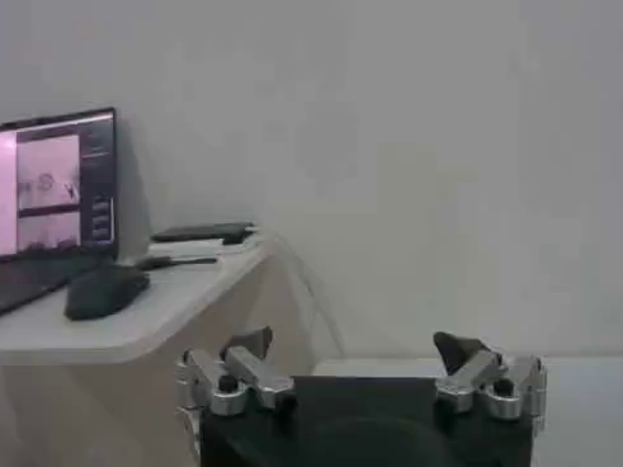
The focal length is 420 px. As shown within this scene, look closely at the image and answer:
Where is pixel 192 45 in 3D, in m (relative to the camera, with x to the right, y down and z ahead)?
(-0.190, -0.302, 0.685)

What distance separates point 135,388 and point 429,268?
59.4 centimetres

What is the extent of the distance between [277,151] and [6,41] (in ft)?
1.79

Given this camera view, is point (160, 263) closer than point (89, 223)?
Yes

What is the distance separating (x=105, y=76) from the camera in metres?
0.74

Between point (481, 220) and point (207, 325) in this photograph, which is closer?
point (481, 220)

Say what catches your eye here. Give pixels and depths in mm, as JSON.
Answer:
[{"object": "laptop", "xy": [20, 190], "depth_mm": 772}]

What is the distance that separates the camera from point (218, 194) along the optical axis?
70.9 centimetres

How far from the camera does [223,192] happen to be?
70.5cm

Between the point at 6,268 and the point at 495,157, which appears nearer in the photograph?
the point at 495,157

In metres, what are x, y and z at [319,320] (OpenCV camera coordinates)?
(0.013, 0.143, 0.691)

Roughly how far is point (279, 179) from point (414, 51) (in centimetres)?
27.6

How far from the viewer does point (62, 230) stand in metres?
0.73

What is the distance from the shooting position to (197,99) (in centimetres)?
69.6

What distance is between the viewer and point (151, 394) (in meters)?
0.80

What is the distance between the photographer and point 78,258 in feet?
2.32

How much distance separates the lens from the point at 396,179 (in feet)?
2.05

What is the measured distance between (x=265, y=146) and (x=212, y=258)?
200 millimetres
